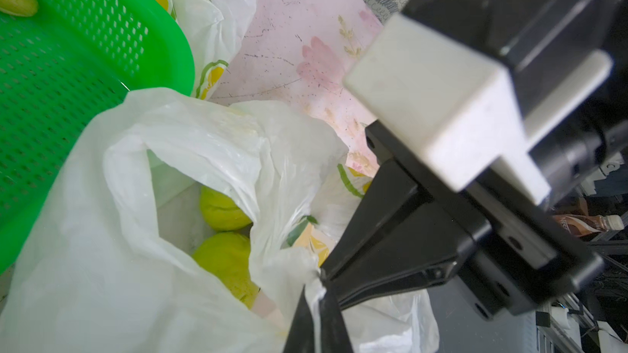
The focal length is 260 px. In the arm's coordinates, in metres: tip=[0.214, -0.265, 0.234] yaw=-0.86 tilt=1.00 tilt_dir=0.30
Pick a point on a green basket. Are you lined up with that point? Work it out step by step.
Green basket: pixel (49, 68)
Where the gripper would land if lowered straight down: (207, 280)
Gap right in the image ≈ -0.172 m
Gap up in the image ≈ 0.173 m
Image right, in the arm's axes = (cos(yaw), sin(yaw)) = (cos(-0.86), sin(-0.86)) = (0.652, -0.758)
Image up, in the arm's axes = (-sin(yaw), cos(yaw)) = (0.758, 0.652)
Move = gap right × image right + gap up × image up = -0.172 × (0.652, -0.758) + 0.173 × (0.758, 0.652) = (0.019, 0.243) m
Goal = tip + move = (0.214, -0.265) + (0.019, 0.243) = (0.233, -0.022) m
Distance to move = √(0.019² + 0.243²) = 0.244 m
Lined up (within 0.02 m)? 0.244 ≥ 0.02, so no
